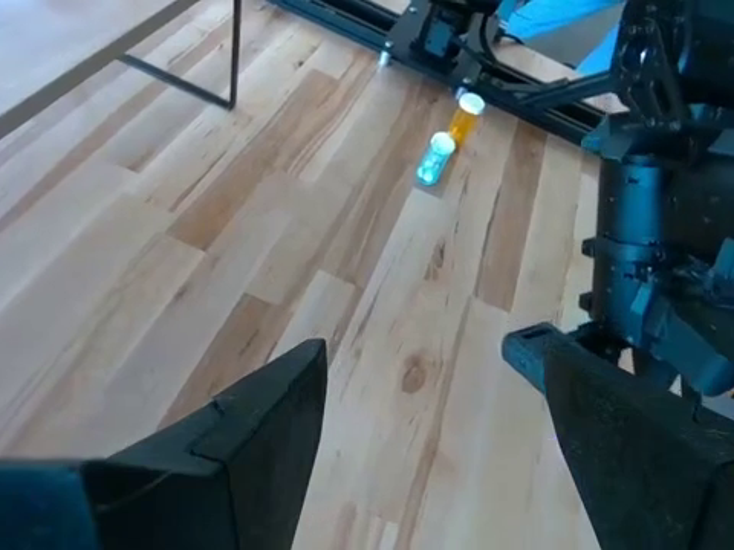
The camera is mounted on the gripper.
sensor-to-surface at x=410, y=326 distance (inches)	17
the surface at x=198, y=213 distance from viewpoint (inches)	17
the surface at x=509, y=506 to the surface at x=312, y=430 straight line (inches)	13
